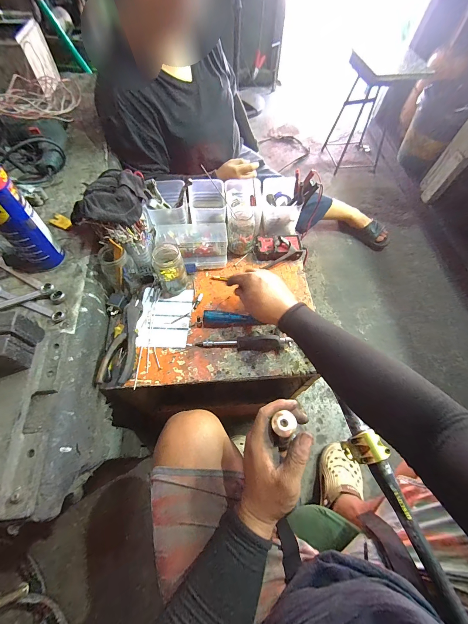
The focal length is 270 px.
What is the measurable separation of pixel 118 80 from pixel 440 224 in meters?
1.51

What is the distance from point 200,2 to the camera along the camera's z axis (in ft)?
2.03

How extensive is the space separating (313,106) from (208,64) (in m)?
1.61

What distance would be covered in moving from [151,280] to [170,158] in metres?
0.41

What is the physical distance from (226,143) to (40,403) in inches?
33.27

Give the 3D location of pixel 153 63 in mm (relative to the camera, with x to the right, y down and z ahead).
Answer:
(-196, -609, 660)

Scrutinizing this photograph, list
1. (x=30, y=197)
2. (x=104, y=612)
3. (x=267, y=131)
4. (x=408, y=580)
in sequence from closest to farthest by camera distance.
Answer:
(x=408, y=580)
(x=30, y=197)
(x=104, y=612)
(x=267, y=131)

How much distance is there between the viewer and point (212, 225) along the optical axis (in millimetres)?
638

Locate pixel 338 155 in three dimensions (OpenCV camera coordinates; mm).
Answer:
(638, -962, 1647)

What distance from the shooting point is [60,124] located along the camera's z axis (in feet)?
2.27

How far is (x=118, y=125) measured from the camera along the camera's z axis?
661 millimetres

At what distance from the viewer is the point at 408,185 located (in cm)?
155.3

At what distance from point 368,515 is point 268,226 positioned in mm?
641

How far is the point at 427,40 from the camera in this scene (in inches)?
54.28

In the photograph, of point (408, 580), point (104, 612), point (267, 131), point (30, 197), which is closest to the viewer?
point (408, 580)

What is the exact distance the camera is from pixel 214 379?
1.688 ft

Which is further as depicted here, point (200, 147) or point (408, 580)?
point (200, 147)

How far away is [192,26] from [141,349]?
777mm

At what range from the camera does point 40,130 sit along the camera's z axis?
2.191 feet

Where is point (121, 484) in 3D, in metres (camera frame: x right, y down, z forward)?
(-0.343, 0.524, 0.815)

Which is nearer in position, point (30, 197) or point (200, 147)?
point (30, 197)

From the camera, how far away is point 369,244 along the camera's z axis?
132.8cm

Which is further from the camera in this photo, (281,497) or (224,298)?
(224,298)
